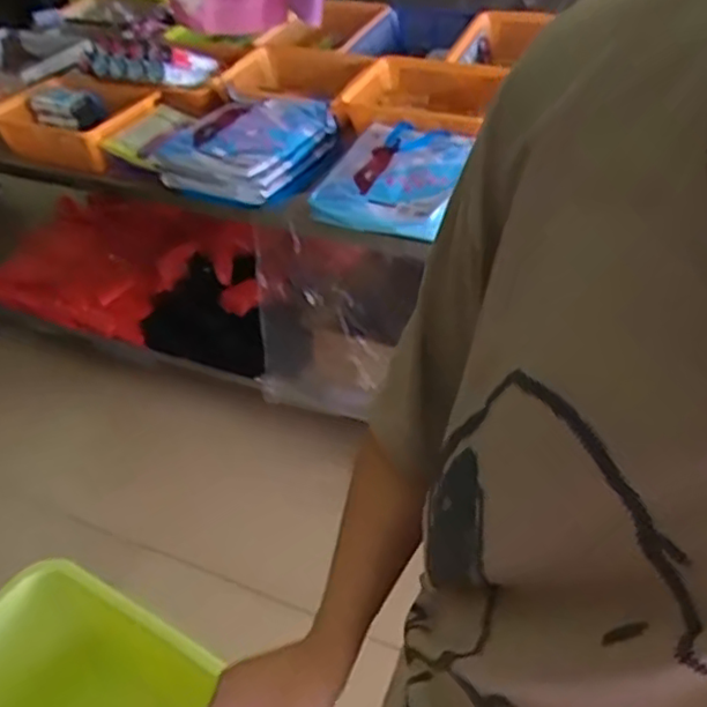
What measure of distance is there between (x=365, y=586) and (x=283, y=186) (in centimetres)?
119.7

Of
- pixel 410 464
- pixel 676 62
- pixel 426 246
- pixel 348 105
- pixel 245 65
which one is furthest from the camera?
pixel 245 65

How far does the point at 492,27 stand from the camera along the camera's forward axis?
2.05m

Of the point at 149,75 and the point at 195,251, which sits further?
the point at 195,251

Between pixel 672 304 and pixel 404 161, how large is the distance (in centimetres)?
136.6

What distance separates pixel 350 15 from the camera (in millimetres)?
2171

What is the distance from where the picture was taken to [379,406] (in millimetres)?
541

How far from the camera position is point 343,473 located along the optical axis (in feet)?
7.81

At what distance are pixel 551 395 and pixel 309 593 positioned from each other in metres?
2.05

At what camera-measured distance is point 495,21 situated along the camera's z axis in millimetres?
2069

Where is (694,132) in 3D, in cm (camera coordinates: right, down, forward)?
(11.6, -7.5, 24.6)

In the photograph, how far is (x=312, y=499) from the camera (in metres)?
2.35

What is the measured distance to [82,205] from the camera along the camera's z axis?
89.64 inches

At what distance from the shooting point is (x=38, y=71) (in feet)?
6.75

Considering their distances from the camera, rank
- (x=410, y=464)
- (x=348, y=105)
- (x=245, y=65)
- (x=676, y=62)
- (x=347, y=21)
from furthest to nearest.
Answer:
(x=347, y=21)
(x=245, y=65)
(x=348, y=105)
(x=410, y=464)
(x=676, y=62)

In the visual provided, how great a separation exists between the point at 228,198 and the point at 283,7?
0.68 meters

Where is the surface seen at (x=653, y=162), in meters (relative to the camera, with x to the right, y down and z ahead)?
(0.108, -0.069, 0.259)

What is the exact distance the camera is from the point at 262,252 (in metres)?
1.72

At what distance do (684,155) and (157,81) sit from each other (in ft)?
6.03

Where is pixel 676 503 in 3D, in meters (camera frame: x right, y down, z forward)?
(0.108, 0.050, 0.242)

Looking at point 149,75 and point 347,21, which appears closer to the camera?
point 149,75

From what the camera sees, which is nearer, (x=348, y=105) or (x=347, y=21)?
(x=348, y=105)

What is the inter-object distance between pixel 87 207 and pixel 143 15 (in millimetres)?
725
